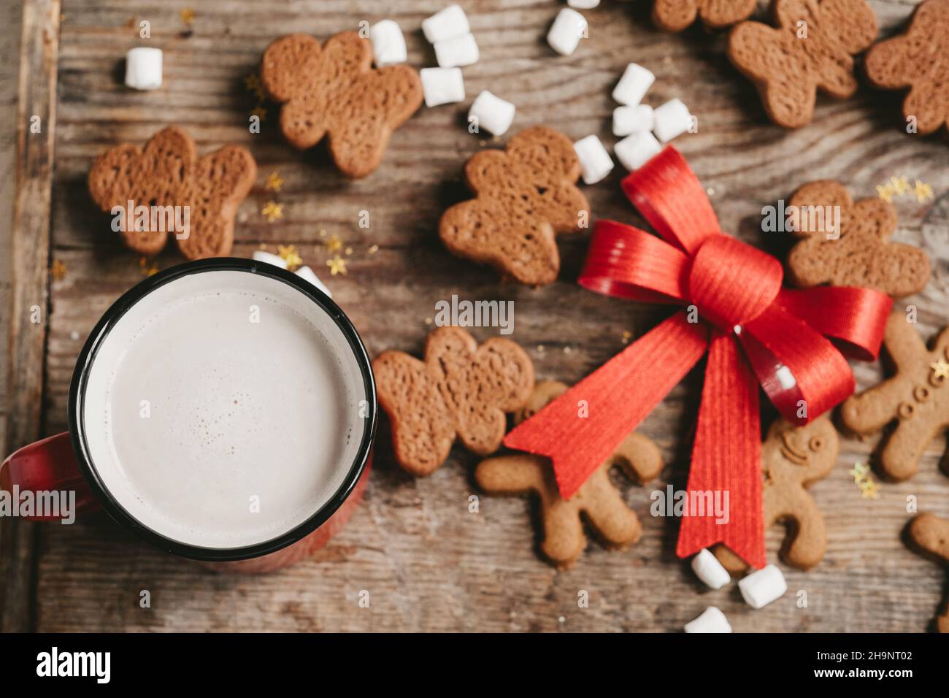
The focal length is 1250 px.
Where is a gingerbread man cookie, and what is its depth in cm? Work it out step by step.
Location: (582, 501)
Edge pixels: (482, 461), (638, 520)
Span in pixels = sqrt((638 - 482)**2 + (520 - 461)**2) = 167 px
Real span ~ 5.2 cm
Distance = focal length * real span / span in pixels = 1250 * 5.2 / 167 = 38.9 cm
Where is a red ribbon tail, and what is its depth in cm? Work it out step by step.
Location: (725, 461)
Edge pixels: (725, 543), (729, 336)
Span in pixels = sqrt((729 - 725)**2 + (543 - 336)**2) = 207 px
Real span ~ 6.5 cm
Distance = focal length * real span / span in pixels = 1250 * 6.5 / 207 = 39.3 cm
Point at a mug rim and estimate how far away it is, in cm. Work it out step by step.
Location: (91, 357)
Edge pixels: (91, 334), (350, 491)
Span in pixels = sqrt((350 - 91)**2 + (491 - 334)**2) = 303 px
Real span ~ 8.1 cm
Distance = focal length * real span / span in pixels = 1250 * 8.1 / 303 = 33.4 cm
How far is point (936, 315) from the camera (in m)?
0.406
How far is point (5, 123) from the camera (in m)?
0.443
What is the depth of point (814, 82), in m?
0.403
